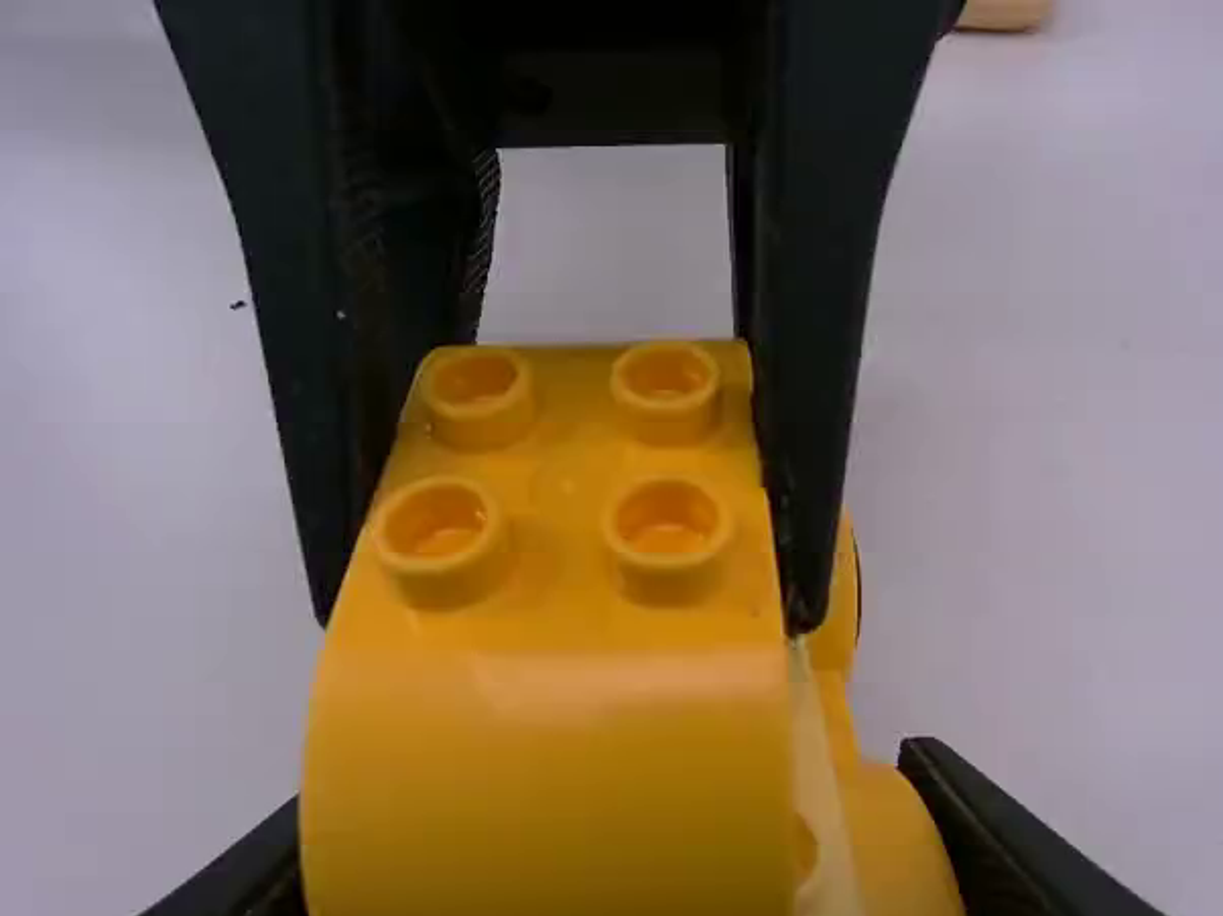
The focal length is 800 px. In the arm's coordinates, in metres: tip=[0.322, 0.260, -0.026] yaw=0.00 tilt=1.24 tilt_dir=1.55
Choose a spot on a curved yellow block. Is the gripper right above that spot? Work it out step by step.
Curved yellow block: pixel (551, 811)
Going straight down, the gripper lands at: (658, 788)
Offset right in the picture ~ -0.010 m
Offset up in the picture ~ -0.019 m
Picture right, in the arm's axes = (cos(yaw), sin(yaw)) = (cos(0.00), sin(0.00)) = (1.000, 0.000)
Picture up, in the arm's axes = (-sin(yaw), cos(yaw)) = (0.000, 1.000)
Move = offset right * picture right + offset up * picture up = -0.010 * (1.000, 0.000) + (-0.019) * (0.000, 1.000) = (-0.010, -0.019) m
Goal = tip + move = (0.322, 0.260) + (-0.010, -0.019) = (0.312, 0.241) m
Distance to move = sqrt((-0.010)**2 + (-0.019)**2) = 0.021 m
Lined up (within 0.02 m)? 0.021 >= 0.02, so no
